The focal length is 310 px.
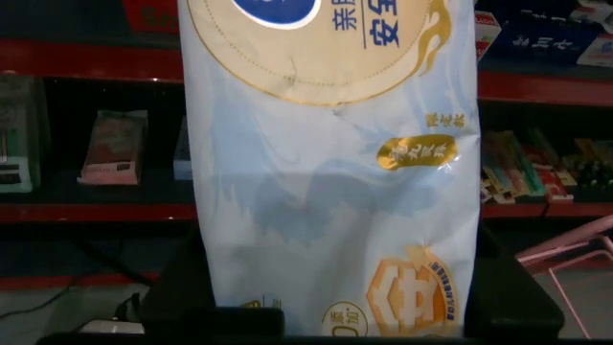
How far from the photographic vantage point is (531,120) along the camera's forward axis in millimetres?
983

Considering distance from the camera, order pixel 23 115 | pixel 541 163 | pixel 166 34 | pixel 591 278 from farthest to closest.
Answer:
1. pixel 591 278
2. pixel 541 163
3. pixel 23 115
4. pixel 166 34

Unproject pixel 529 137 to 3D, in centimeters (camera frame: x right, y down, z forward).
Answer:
(71.1, -12.4, 96.9)

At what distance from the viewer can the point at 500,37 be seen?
42.9 centimetres

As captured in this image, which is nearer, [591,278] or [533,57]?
[533,57]

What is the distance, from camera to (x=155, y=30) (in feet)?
1.268

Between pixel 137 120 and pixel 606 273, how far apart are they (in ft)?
5.886

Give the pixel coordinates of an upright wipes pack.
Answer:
[326,172]

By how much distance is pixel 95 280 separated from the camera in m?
1.029

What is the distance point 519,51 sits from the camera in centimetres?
44.9

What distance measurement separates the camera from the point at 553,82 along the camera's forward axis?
45.3 centimetres

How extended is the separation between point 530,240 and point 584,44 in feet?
3.088

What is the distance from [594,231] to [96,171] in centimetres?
94.1

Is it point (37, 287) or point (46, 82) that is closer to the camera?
point (46, 82)

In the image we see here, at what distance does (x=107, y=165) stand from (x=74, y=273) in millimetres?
544

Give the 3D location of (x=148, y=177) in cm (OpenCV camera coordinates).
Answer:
(-37.1, 0.3, 74.8)

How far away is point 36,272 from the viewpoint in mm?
1002

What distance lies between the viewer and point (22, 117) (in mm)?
670
